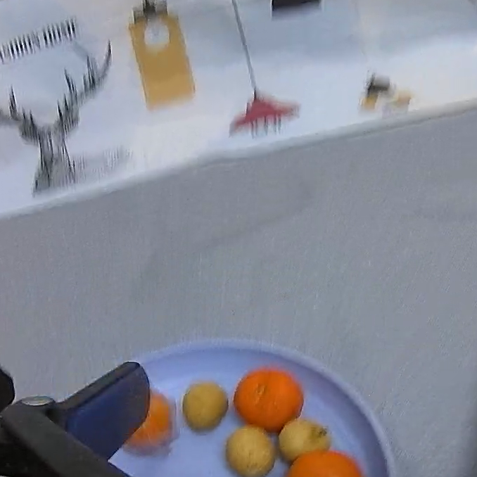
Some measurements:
Question: Can I get the width of the orange located at column 269, row 395? No need to be exact.
Answer: 4cm.

Question: For this image, determine the depth of the orange located at column 269, row 395. No need to be exact.
Answer: 28cm.

